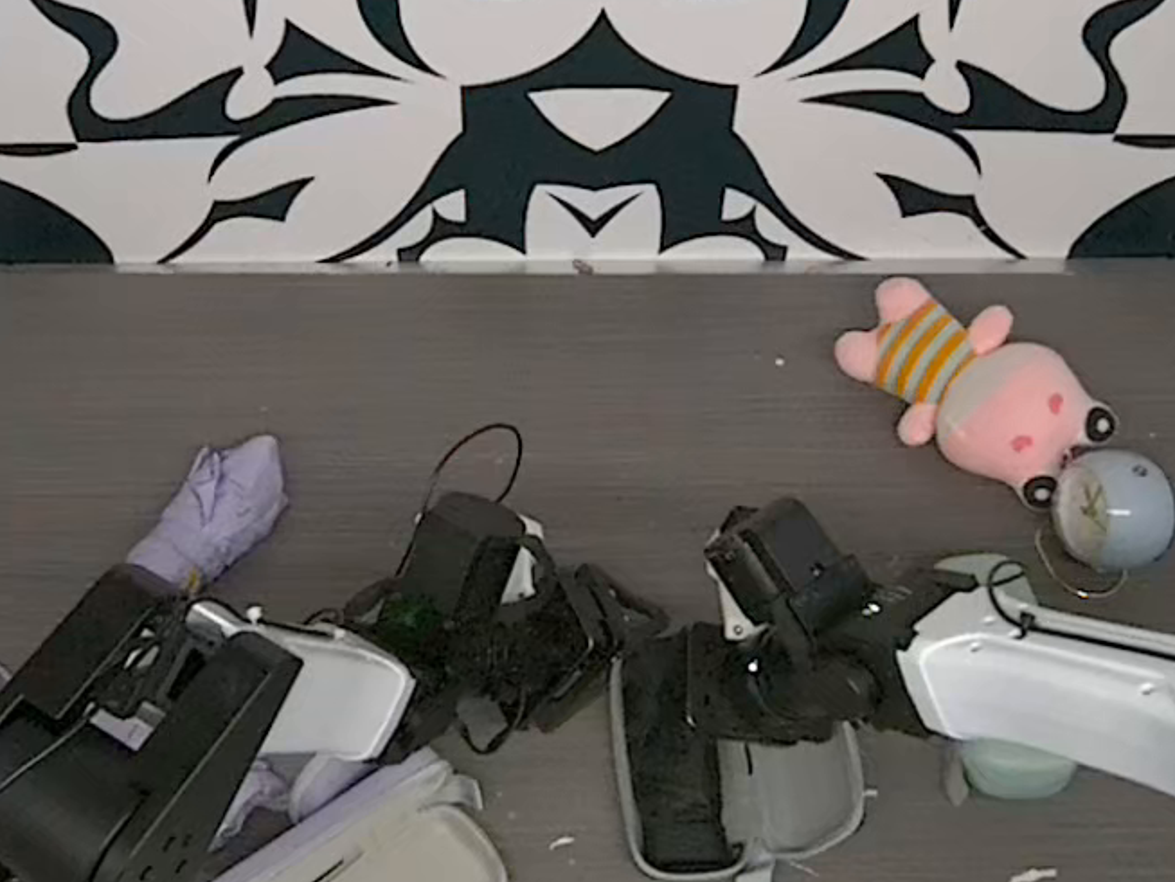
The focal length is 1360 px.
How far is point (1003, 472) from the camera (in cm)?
105.6
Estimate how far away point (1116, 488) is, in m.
0.976
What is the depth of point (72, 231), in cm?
125.3
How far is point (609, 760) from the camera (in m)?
0.919
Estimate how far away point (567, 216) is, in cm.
124.0
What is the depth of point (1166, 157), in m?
1.173
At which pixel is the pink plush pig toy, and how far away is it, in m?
(1015, 414), 1.048 m
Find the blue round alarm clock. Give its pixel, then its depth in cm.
(1112, 512), 97.4 cm
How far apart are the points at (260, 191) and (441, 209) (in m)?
0.160
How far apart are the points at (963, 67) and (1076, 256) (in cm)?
24.5
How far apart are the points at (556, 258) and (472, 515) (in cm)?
51.3
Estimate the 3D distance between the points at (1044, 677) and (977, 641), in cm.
4.5
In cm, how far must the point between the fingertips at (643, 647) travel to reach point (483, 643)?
16.4
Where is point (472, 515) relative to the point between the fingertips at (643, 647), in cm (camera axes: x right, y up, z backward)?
-11.3, 10.4, 14.9
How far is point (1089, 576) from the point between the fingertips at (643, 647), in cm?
34.2
